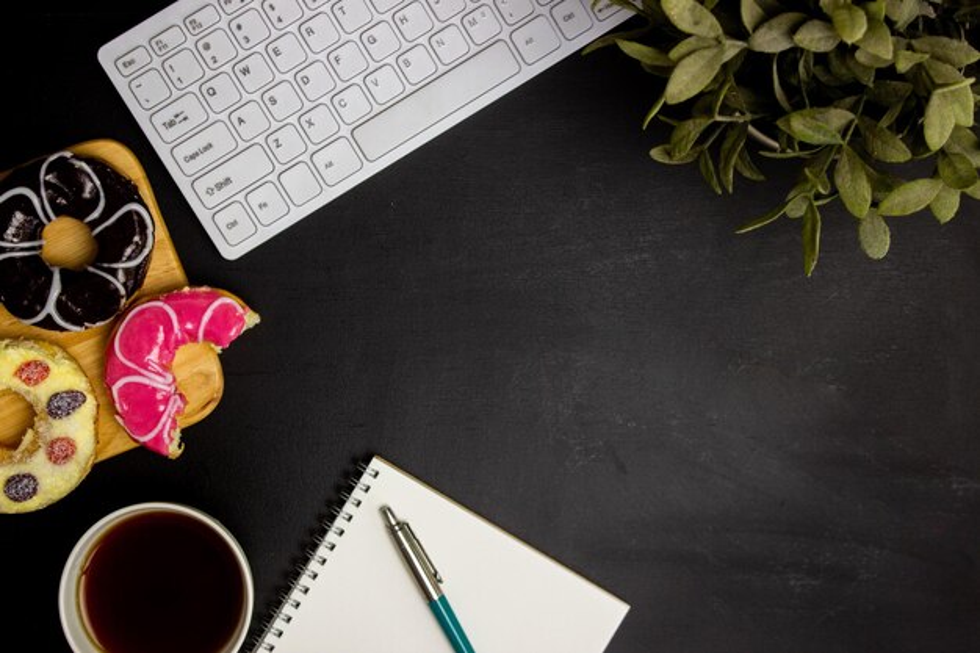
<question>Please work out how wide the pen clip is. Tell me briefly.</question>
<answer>0.004 m or so.</answer>
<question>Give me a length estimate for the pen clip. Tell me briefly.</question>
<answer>Somewhere around 0.035 m.</answer>
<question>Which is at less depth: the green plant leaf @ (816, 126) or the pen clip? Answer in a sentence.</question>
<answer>The green plant leaf is closest.</answer>
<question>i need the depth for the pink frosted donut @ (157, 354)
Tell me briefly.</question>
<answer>0.619 m from the camera.</answer>
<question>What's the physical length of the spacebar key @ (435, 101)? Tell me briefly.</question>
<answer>Somewhere around 0.084 m.</answer>
